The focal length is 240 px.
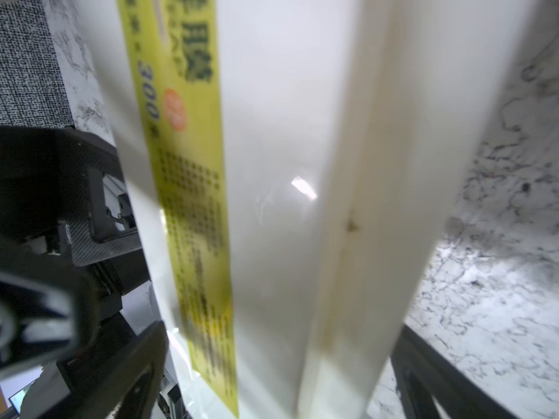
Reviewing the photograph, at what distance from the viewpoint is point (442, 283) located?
4.85 inches

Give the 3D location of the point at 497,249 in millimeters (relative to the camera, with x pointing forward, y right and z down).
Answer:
(104, 97, 16)

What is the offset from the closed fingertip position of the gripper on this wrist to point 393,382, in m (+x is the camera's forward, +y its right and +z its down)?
(0.070, 0.079, 0.064)

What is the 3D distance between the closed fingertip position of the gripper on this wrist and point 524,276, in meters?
0.108

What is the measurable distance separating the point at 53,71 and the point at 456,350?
0.604 metres

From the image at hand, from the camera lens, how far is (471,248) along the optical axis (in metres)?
0.110

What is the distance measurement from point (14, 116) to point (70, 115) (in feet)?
0.244

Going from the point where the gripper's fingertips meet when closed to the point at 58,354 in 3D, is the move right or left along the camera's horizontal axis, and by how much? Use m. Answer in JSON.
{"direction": "left", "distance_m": 0.047}

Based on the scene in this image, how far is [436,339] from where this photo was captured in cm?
13.5

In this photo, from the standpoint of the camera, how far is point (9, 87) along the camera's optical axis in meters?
0.367

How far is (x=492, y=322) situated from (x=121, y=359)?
0.158 m

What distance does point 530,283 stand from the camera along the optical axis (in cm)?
10.1

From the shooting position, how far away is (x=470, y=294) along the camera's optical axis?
4.60 inches

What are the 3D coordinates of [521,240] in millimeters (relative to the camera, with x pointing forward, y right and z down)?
(98, 102, 12)

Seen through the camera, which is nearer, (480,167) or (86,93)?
(480,167)

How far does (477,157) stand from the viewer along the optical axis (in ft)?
0.320

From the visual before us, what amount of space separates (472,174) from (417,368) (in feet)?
0.251

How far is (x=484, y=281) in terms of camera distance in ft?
0.365

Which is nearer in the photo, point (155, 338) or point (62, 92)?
point (155, 338)

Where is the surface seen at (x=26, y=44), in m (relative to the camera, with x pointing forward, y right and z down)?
(0.358, -0.389, -0.238)

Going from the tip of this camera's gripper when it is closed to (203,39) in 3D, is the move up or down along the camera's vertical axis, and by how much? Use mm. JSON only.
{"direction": "up", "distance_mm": 81}

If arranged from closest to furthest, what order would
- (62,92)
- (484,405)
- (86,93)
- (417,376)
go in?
(484,405) < (417,376) < (86,93) < (62,92)

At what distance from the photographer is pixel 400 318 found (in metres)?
0.076

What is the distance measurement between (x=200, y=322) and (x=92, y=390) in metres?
0.037

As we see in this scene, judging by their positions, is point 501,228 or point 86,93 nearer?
point 501,228

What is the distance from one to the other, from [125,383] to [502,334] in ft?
0.524

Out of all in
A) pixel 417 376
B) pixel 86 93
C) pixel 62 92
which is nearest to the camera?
pixel 417 376
